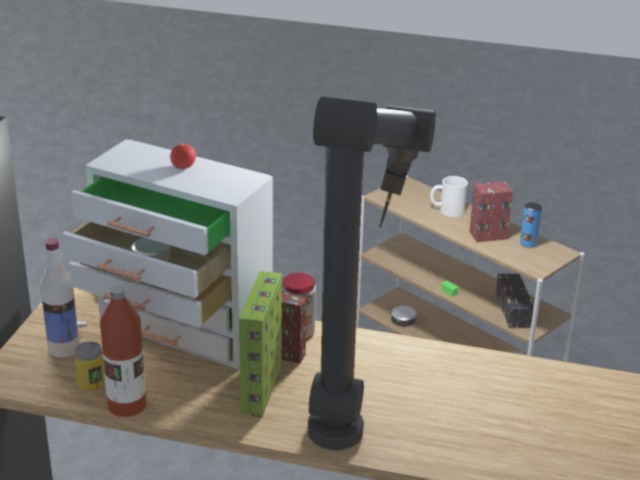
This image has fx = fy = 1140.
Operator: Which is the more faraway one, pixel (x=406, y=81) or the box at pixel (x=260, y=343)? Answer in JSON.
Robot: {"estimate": "pixel (x=406, y=81)"}
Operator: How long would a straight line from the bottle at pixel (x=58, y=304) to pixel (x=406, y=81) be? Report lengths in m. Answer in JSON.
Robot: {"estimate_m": 4.02}
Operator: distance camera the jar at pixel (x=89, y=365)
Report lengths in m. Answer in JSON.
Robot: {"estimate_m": 2.59}
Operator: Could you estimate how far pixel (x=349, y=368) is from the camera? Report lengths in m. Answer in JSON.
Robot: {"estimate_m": 2.40}
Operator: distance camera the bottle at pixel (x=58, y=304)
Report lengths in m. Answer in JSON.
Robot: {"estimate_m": 2.66}
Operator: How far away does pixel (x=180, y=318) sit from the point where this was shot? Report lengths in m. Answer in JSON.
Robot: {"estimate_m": 2.54}
